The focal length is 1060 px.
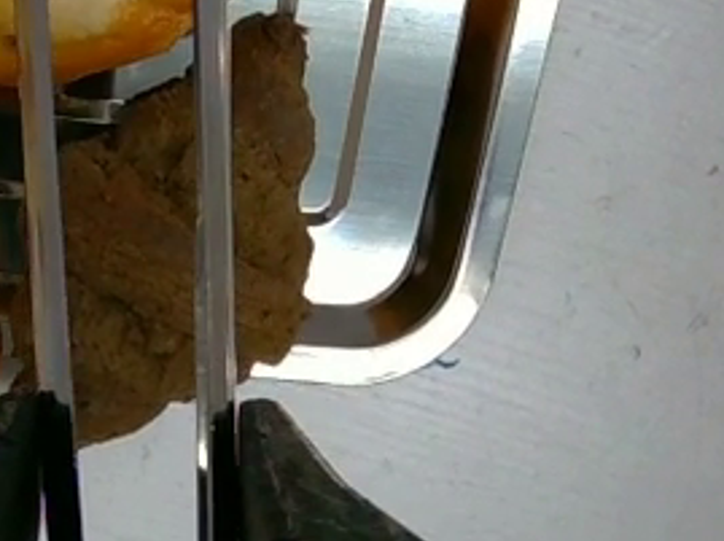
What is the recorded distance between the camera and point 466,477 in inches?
12.76

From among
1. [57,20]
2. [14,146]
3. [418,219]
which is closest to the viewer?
[57,20]

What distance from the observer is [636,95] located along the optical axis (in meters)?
0.301

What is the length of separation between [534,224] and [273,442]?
0.194m

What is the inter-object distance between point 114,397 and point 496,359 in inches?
4.83

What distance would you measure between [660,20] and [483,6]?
0.050 m

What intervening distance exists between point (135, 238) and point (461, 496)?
150 mm

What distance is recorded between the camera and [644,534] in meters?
0.347

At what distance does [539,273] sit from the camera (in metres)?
0.310

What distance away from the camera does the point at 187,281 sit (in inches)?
8.68

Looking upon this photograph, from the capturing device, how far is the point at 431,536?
328 millimetres

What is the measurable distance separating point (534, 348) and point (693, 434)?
6.2 centimetres

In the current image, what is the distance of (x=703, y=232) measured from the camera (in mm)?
319

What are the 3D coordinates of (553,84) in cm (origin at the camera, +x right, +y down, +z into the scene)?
(4.9, -4.9, 29.4)

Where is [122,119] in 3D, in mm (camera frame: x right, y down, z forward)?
(-55, -35, 241)

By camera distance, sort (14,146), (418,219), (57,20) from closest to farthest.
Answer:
(57,20)
(14,146)
(418,219)

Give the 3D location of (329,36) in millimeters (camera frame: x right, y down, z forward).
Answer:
(-9, -59, 272)

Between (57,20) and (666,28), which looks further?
(666,28)

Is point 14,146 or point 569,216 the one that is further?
point 569,216

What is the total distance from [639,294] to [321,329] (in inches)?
3.72

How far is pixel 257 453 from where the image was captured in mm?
121

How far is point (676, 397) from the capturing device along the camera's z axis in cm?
33.4
